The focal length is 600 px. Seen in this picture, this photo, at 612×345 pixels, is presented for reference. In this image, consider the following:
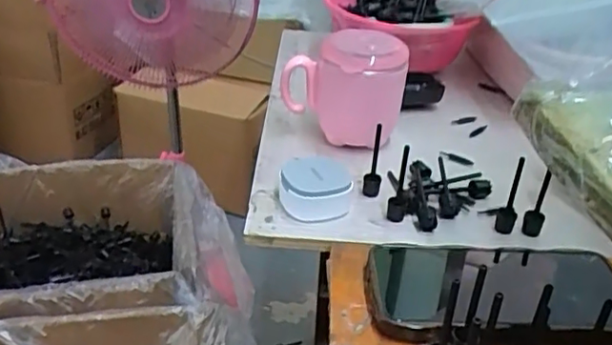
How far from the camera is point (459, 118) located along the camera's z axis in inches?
24.57

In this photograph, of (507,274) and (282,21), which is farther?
(282,21)

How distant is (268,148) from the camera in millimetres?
545

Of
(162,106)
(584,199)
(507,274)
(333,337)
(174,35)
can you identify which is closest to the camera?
(584,199)

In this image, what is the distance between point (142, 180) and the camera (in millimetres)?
1038

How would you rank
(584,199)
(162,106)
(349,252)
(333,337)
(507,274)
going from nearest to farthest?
(584,199) < (333,337) < (349,252) < (507,274) < (162,106)

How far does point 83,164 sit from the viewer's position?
102.0 cm

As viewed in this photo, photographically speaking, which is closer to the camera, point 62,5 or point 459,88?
point 459,88

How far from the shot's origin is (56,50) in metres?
1.619

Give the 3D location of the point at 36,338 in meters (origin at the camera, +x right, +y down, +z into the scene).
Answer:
(-0.315, 0.195, 0.708)

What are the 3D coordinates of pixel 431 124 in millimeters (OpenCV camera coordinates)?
(129, -49, 621)

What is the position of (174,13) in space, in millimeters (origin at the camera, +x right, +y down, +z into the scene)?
(-206, -250, 953)

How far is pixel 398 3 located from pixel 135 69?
532mm

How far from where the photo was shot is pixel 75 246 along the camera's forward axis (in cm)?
97.0

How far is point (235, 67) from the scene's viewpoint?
1.479 m

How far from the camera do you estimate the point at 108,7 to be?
0.990m

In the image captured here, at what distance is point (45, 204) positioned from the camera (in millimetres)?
1036

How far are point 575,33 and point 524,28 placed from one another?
95 mm

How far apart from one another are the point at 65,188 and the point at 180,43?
31.4 cm

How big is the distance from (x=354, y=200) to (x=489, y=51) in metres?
0.350

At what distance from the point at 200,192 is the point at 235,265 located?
14.7cm

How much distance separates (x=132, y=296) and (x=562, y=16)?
0.598 meters

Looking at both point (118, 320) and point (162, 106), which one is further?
point (162, 106)
